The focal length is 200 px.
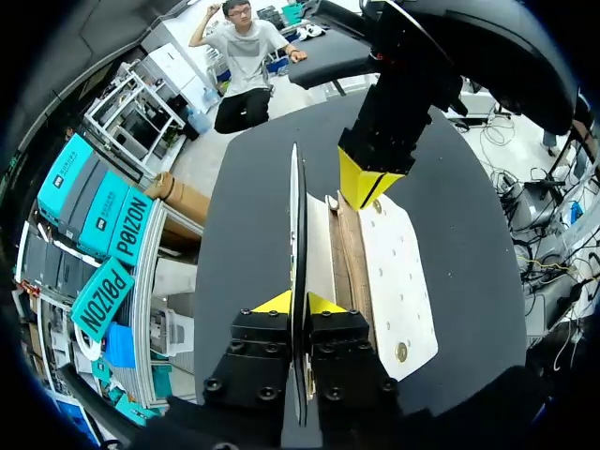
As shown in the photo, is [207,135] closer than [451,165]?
No

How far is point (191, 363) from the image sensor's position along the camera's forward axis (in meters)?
0.997

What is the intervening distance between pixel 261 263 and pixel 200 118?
361.5 centimetres

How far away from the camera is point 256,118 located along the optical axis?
116.2cm

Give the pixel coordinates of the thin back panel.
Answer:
(297, 226)

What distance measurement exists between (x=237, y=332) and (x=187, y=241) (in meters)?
1.576

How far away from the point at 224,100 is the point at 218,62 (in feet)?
11.127

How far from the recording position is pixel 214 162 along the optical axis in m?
2.325

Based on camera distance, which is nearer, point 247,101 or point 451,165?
point 451,165

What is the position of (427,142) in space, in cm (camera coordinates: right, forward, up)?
(28.3, 34.9, 17.8)

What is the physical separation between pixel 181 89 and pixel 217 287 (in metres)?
4.147

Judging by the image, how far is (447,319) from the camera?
0.697 ft

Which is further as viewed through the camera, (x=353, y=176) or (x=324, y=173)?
(x=324, y=173)

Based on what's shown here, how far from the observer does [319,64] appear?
0.747 m

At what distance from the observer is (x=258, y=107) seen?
1150mm

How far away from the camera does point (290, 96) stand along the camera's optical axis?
7.338ft

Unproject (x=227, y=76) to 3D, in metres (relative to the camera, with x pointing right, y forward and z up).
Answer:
(-1.606, 3.306, 3.257)

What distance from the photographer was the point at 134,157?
1.826 meters
